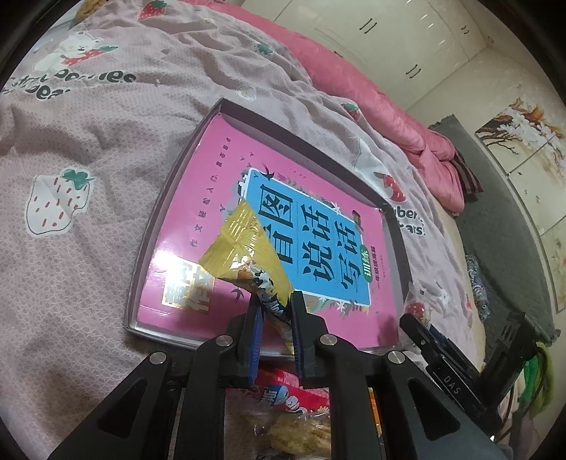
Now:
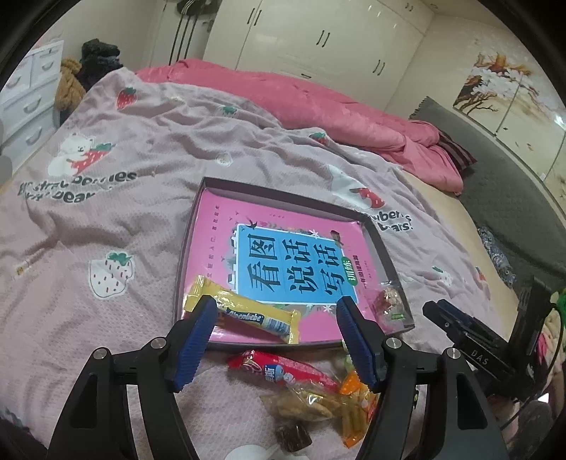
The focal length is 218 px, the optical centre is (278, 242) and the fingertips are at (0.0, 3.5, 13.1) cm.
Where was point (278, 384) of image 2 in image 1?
[275, 408]
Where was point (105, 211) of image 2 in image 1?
[79, 112]
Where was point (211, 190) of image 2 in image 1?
[225, 117]
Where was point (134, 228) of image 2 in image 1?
[108, 140]
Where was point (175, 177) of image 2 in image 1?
[183, 93]
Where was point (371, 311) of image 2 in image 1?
[381, 317]
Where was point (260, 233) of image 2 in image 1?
[277, 188]
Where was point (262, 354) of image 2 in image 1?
[266, 369]
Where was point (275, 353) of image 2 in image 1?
[281, 368]
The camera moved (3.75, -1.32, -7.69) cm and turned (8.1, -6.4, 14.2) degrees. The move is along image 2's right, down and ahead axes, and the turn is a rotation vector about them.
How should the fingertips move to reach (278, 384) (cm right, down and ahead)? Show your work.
Same point in image 1: (275, 408)
Lens distortion: too large to triangulate
Depth ≈ 17.0 cm
Right of the camera ≈ 0.0 cm
Down from the camera ≈ 13.0 cm
Offset = (right, down, depth) − fingertips = (0.0, 13.0, 17.0) − (0.0, 3.5, 13.1) = (0.0, 9.5, 3.9) cm
Between the fingers? no
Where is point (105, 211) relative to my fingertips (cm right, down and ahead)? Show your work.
Same point in image 1: (79, 112)
Lens distortion: too large to triangulate
Depth ≈ 20.8 cm
Right of the camera ≈ -21.6 cm
Down from the camera ≈ -3.9 cm
Offset = (right, down, depth) − fingertips = (-21.6, -3.9, 20.8) − (0.0, 3.5, 13.1) = (-21.6, -7.4, 7.7) cm
Between the fingers? no
